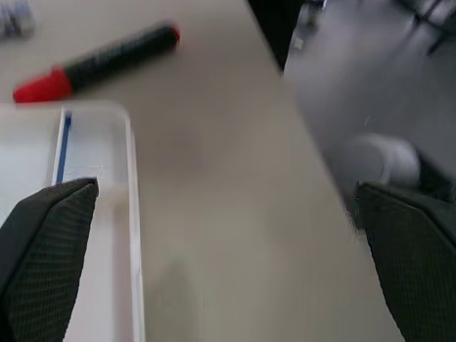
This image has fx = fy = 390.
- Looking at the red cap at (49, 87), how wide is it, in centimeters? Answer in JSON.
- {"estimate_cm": 1.6}
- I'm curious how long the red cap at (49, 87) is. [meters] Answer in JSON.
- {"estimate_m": 0.032}
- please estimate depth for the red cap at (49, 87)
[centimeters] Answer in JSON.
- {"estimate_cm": 24.3}
